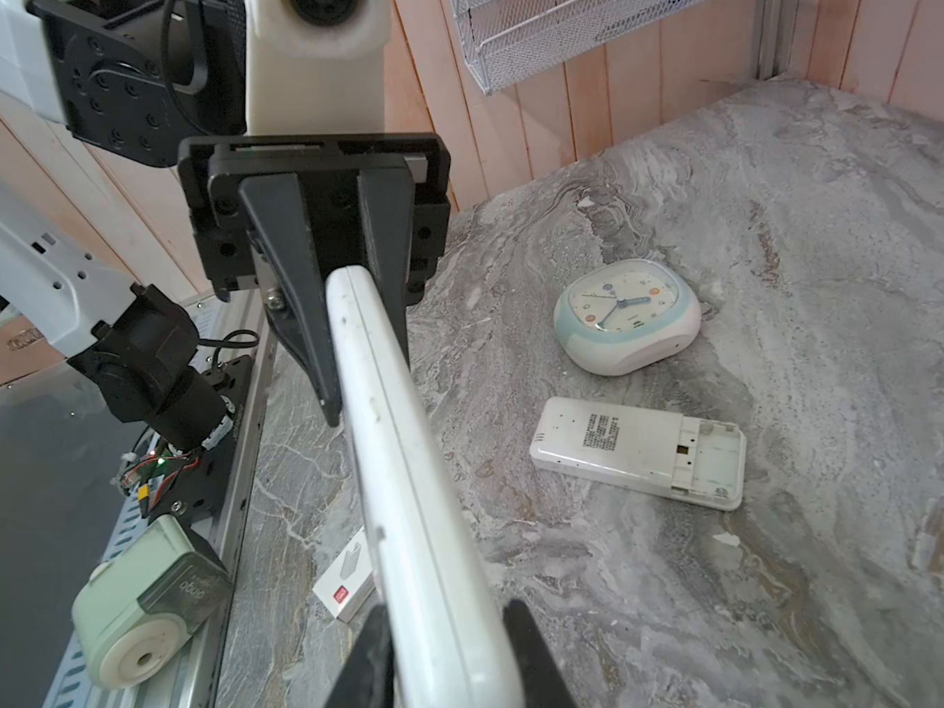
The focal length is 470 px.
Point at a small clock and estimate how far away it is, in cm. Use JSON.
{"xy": [626, 314], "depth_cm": 35.7}
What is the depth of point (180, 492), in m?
0.431
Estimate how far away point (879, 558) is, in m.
0.237
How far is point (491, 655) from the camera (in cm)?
6.2
